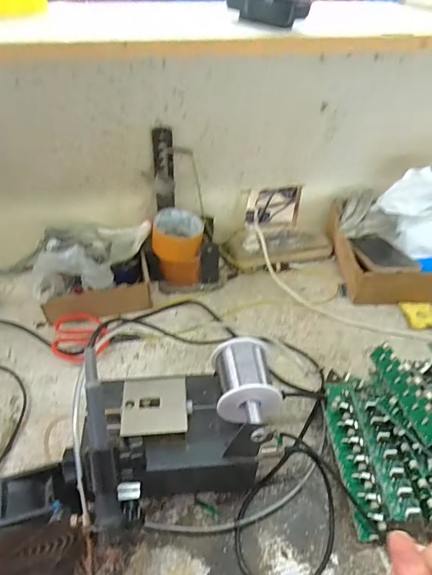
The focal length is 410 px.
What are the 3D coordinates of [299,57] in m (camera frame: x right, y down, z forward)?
(0.118, -0.326, 0.588)

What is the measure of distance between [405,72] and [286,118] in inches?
7.43

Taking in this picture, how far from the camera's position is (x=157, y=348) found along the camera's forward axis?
0.595 metres

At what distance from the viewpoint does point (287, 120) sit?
2.133 ft

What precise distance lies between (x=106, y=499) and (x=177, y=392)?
5.43 inches

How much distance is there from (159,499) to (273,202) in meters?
0.635

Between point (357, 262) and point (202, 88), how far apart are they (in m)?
0.347

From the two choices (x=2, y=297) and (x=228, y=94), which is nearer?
(x=228, y=94)

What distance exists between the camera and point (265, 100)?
0.620 meters

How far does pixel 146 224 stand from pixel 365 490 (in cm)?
47.2

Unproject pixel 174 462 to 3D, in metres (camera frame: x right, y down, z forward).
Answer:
(-0.041, 0.175, 0.400)

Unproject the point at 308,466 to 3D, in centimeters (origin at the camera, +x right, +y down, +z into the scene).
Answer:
(10.7, 20.7, 46.7)

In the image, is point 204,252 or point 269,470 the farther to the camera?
point 204,252

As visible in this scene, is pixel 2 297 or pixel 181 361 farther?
pixel 2 297

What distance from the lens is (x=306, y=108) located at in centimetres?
64.3

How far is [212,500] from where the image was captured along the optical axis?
436mm

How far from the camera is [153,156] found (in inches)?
24.62

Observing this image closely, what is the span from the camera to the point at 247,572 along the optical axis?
0.387m

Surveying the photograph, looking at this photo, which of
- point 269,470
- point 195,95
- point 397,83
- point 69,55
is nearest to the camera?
point 269,470

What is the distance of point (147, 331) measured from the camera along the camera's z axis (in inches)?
24.23

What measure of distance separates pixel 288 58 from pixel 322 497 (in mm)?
571

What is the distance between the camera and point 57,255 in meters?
0.568

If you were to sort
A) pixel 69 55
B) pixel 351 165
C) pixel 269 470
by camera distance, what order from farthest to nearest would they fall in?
pixel 351 165 > pixel 69 55 > pixel 269 470
